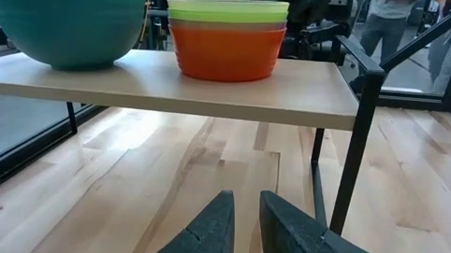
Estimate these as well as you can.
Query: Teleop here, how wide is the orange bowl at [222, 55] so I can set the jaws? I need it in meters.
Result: About 0.045 meters.
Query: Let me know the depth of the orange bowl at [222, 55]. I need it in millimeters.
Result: About 263 millimeters.
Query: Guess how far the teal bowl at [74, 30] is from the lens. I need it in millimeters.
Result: 270 millimeters.
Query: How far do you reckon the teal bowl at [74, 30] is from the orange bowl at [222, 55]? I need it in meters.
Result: Somewhere around 0.135 meters.
